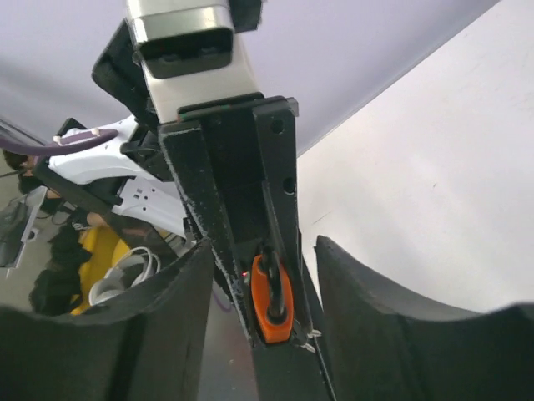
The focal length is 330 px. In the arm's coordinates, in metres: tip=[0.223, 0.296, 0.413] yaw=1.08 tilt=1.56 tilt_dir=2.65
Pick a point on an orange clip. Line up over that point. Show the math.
Orange clip: pixel (275, 332)
Going straight down, the gripper lands at: (464, 380)
Gap right in the image: about -0.021 m
Gap up in the image: about -0.026 m, ignoring height (the point only appears above the landing spot because of the viewpoint)
Image right, in the arm's axes = (cos(yaw), sin(yaw)) = (cos(1.08), sin(1.08)) = (0.471, 0.882)
Image up, in the arm's axes = (-sin(yaw), cos(yaw)) = (-0.882, 0.471)
Move = gap right * image right + gap up * image up = -0.021 * (0.471, 0.882) + (-0.026) * (-0.882, 0.471) = (0.013, -0.031) m
New position = tip + move = (0.223, 0.296) + (0.013, -0.031) = (0.236, 0.265) m
Distance to move = sqrt(0.013^2 + (-0.031)^2) = 0.034 m
Lined up already (within 0.02 m)? 0.034 >= 0.02, so no
